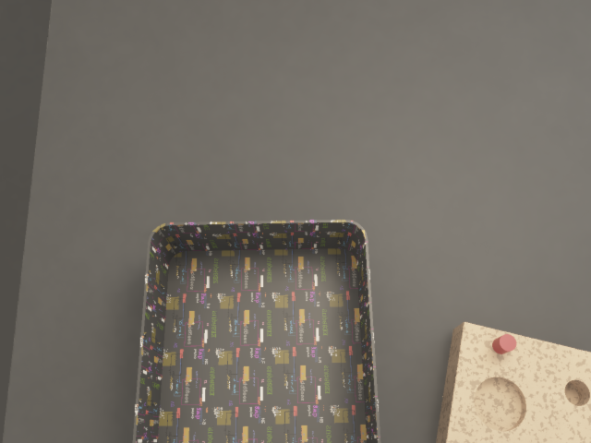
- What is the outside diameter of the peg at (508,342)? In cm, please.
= 1.4
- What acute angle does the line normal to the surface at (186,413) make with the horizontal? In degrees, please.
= 90
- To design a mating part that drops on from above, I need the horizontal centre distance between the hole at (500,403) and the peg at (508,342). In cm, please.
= 4.9
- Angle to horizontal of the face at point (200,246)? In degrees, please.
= 89
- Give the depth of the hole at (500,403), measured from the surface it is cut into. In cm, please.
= 1.2
